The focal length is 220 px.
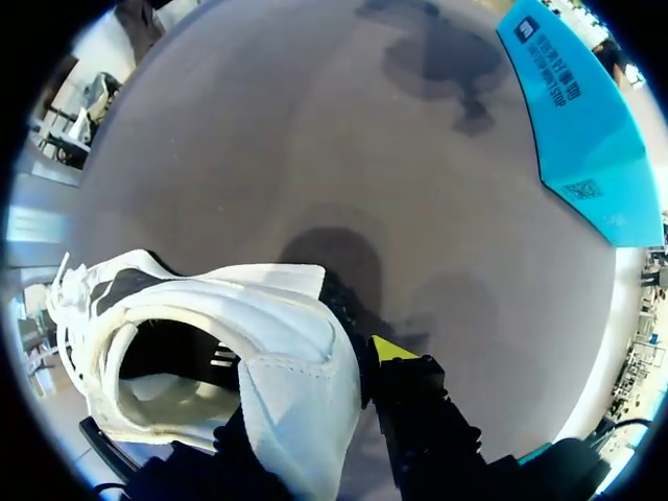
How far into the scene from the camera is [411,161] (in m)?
0.145

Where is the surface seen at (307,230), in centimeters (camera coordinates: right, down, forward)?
(-2.7, -1.7, 14.1)

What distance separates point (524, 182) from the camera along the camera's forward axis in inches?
5.98

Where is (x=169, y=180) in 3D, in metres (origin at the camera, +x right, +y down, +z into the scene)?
(-0.155, -0.066, 0.134)

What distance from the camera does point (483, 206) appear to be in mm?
149

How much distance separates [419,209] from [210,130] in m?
0.182

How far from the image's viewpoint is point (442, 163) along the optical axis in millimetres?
147

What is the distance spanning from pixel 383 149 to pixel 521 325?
0.197 meters

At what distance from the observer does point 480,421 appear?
0.494 feet

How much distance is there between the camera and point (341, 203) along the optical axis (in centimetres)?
14.3

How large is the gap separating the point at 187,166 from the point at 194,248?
0.236ft

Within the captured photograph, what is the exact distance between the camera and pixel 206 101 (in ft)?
0.444

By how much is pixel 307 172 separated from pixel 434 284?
0.118 metres

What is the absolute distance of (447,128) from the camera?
147 millimetres

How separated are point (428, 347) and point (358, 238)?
3.74 inches

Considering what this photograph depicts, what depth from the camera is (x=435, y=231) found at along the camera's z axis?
0.146 meters

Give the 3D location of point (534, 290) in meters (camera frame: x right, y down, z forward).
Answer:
(0.178, 0.033, 0.153)

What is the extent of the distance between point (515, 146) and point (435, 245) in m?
0.147
